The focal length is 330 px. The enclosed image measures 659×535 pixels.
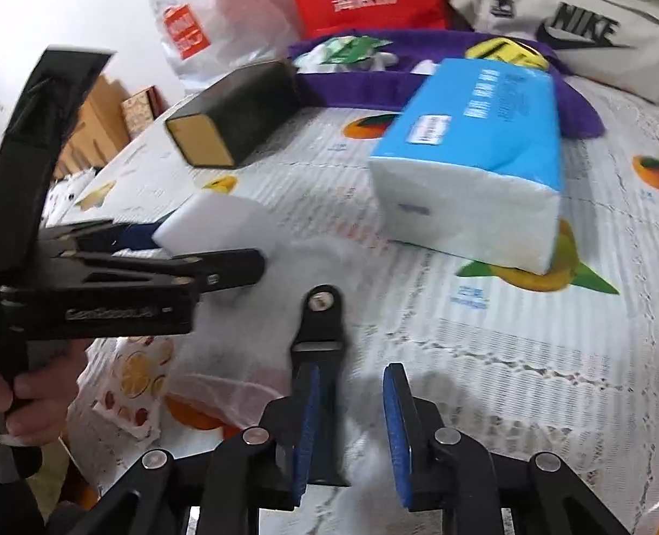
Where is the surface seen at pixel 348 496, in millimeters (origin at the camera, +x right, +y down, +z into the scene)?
(6, 87, 105)

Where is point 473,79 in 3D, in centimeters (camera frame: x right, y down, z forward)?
(8.7, -11.9, 17.0)

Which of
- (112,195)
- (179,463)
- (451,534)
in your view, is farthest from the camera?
(112,195)

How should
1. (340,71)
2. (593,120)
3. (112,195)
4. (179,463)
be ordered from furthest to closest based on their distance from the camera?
(112,195) → (340,71) → (593,120) → (179,463)

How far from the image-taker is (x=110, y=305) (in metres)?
0.10

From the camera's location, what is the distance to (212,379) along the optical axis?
0.15 m

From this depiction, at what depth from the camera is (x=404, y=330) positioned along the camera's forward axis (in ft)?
0.47

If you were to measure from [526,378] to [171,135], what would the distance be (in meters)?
0.35

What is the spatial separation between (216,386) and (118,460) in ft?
0.26

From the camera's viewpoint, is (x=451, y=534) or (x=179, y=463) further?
(x=179, y=463)

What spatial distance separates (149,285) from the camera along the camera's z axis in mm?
103

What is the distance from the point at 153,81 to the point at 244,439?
1.02 meters

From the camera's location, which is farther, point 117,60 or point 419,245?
point 117,60

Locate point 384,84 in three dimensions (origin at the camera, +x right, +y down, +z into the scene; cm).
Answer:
(4.8, -16.8, 26.8)

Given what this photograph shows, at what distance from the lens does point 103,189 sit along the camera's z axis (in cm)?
38.3

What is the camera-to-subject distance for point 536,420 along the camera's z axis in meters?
0.10

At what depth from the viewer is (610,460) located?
7.8cm

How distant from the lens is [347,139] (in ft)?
0.88

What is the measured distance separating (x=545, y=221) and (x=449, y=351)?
7.0 centimetres

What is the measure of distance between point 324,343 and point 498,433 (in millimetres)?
85

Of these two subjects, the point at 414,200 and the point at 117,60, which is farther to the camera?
the point at 117,60

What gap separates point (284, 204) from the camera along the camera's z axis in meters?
0.23

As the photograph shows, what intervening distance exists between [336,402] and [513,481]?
8.4 centimetres
